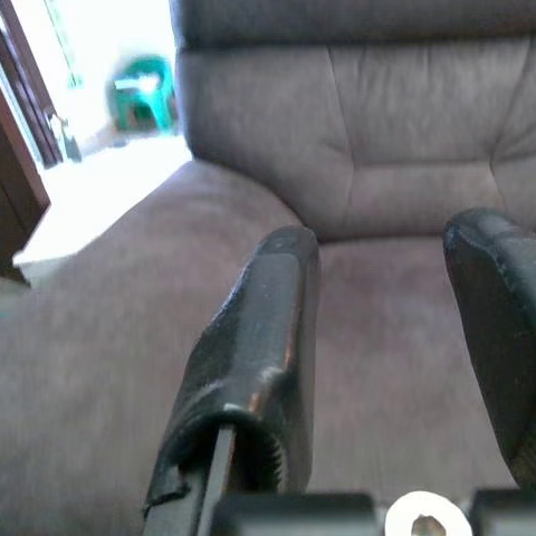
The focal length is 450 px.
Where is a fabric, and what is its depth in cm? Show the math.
Position in the image: (376, 140)
Endpoints: (382, 47), (390, 235)
Size in the image = √((390 - 382)² + (235 - 47)²) = 188 px
Physical size ≈ 30.4 cm
Distance from the camera = focal length × physical size / size in the image = 450 × 30.4 / 188 = 72.8 cm
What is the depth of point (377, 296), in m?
0.62
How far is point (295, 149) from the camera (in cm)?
75.0
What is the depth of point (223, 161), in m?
0.78
